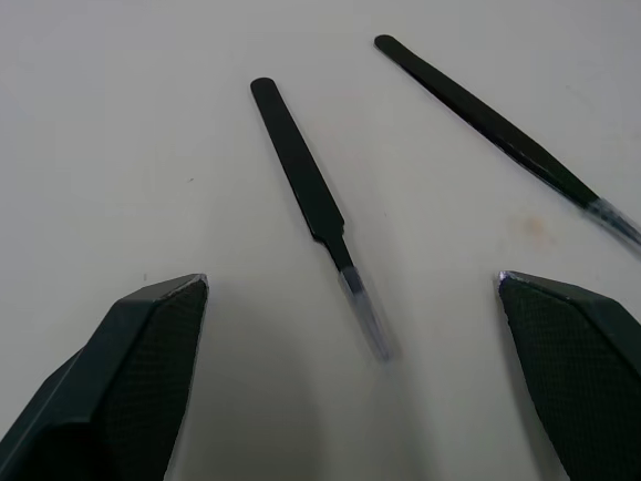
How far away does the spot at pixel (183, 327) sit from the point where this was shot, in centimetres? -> About 8.3 centimetres
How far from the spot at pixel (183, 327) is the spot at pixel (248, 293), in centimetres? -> About 2.3 centimetres
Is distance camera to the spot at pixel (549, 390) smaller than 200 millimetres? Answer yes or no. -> Yes
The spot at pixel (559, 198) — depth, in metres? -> About 0.119 metres
